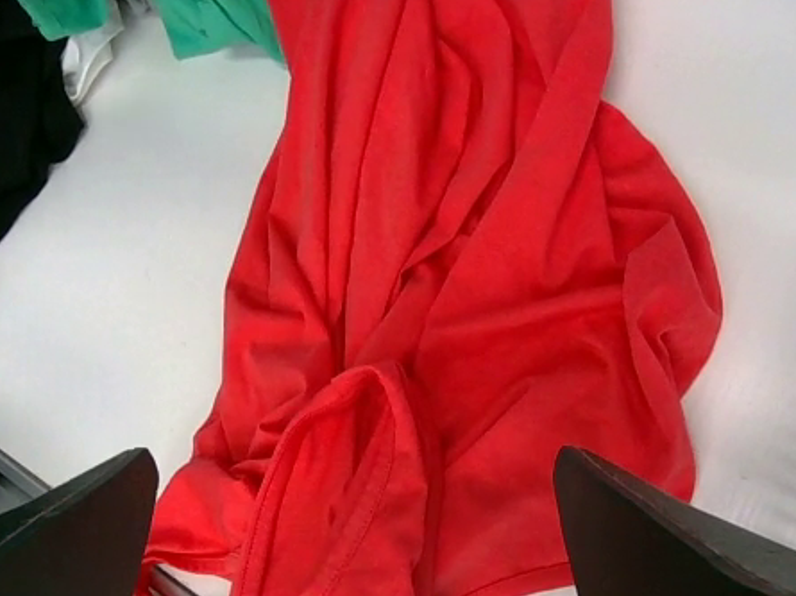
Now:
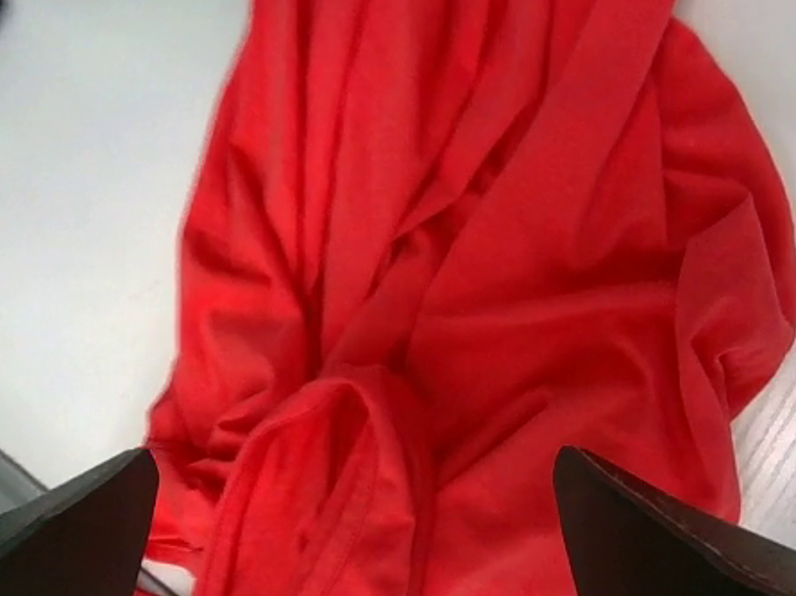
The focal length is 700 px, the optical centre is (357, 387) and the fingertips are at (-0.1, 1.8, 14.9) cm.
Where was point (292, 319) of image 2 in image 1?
[321, 342]
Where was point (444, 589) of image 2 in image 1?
[454, 554]
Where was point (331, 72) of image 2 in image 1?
[351, 152]
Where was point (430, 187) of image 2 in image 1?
[430, 231]
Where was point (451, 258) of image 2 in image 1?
[448, 282]
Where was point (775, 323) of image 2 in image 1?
[703, 310]
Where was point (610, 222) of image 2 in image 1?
[569, 249]
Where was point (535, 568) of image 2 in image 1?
[531, 530]
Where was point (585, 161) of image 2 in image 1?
[547, 204]
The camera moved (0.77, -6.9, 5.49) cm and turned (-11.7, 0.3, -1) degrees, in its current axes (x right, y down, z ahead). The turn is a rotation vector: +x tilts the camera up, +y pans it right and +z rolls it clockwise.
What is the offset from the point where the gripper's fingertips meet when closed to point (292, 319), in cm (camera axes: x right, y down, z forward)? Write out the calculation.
Same point in image 1: (321, 342)
Lens distortion: small
Corrected for the turn = (321, 342) rotated by (11.7, -0.3, 1) degrees = (318, 194)
Disparity in y = 194 - 319 = -125 px
Pixels from centre = 194 - 387 = -193 px
Depth = (focal length · move down - pixels from centre · move ahead) / disparity = (700 · (-6.9) - (-193) · 5.49) / (-125) = (-4830 - (-1059.57)) / (-125) = -3770.43 / (-125) = 30.2 cm
Right of the camera = (x - centre x) · depth / focal length = (292 - 357) · 30.2 / 700 = -2.8 cm
Down from the camera = (y - centre y) · depth / focal length = (319 - 387) · 30.2 / 700 = -2.9 cm
From the fingertips = (right, down, depth) - fingertips = (-2.8, -2.9, 30.2) - (-0.1, 1.8, 14.9) = (-2.7, -4.7, 15.3) cm
Is that point where the fingertips would close? no
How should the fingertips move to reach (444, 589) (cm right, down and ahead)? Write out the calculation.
Same point in image 1: (454, 554)
Lens distortion: small
Corrected for the turn = (454, 554) rotated by (11.7, -0.3, 1) degrees = (446, 410)
Disparity in y = 410 - 589 = -179 px
Pixels from centre = 410 - 387 = 23 px
Depth = (focal length · move down - pixels from centre · move ahead) / disparity = (700 · (-6.9) - 23 · 5.49) / (-179) = (-4830 - 126.27) / (-179) = -4956.27 / (-179) = 27.7 cm
Right of the camera = (x - centre x) · depth / focal length = (444 - 357) · 27.7 / 700 = 3.4 cm
Down from the camera = (y - centre y) · depth / focal length = (589 - 387) · 27.7 / 700 = 8.0 cm
From the fingertips = (right, down, depth) - fingertips = (3.4, 8.0, 27.7) - (-0.1, 1.8, 14.9) = (3.5, 6.2, 12.8) cm
Is that point where the fingertips would close? no
